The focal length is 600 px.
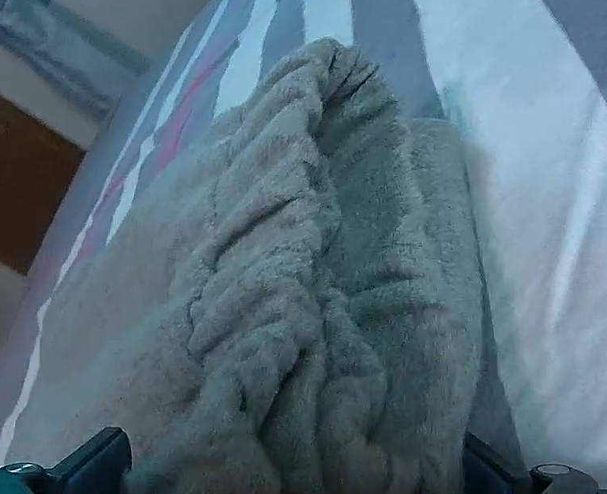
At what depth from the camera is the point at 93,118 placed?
195.0cm

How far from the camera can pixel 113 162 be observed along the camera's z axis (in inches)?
37.46

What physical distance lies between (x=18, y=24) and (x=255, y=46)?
1389 millimetres

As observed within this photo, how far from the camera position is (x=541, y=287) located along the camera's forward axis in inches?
6.02

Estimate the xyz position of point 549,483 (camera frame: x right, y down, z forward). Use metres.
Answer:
(0.041, 0.038, 0.087)

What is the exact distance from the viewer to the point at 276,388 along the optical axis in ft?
0.406

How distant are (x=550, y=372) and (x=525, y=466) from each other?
0.025m

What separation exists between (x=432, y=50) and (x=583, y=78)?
0.106 meters

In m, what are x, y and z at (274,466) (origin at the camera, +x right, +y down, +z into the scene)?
(-0.006, 0.045, 0.117)

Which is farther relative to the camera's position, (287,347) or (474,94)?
(474,94)

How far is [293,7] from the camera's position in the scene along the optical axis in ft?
1.747

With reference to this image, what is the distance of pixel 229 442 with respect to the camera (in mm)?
113

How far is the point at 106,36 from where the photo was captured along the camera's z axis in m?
1.726

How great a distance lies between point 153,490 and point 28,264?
262.2 centimetres

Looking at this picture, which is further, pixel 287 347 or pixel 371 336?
pixel 371 336

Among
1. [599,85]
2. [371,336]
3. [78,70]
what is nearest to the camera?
[371,336]

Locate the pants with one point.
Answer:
(310, 303)

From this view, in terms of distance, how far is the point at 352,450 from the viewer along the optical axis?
11.8 centimetres
